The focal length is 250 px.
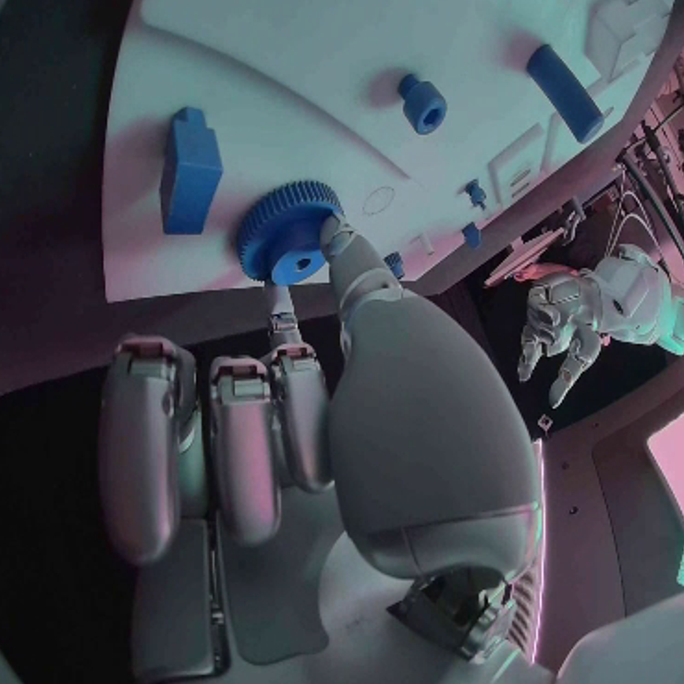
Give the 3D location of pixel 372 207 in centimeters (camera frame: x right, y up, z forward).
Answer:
(2.0, 6.9, 15.1)

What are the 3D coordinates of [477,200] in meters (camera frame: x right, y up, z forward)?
(0.113, 0.094, 0.176)

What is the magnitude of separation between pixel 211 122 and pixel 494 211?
1.078 ft

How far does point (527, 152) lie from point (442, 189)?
85mm

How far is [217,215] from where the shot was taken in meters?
0.10

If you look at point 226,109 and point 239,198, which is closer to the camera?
point 226,109

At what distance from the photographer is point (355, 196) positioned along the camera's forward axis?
0.13 metres

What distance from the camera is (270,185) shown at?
0.320 feet

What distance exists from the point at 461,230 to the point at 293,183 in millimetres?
251

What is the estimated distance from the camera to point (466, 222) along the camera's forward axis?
264 millimetres

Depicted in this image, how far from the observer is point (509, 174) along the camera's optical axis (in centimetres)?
17.3

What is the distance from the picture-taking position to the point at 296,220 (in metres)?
0.11

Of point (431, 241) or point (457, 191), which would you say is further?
point (431, 241)

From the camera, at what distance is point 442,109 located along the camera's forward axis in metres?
0.06

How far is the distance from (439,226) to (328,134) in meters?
0.19

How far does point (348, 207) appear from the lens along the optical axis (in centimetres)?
14.0

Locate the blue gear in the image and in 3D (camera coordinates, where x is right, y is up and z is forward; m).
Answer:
(289, 232), at (-0.024, 0.040, 0.108)

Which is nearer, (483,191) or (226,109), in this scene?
(226,109)
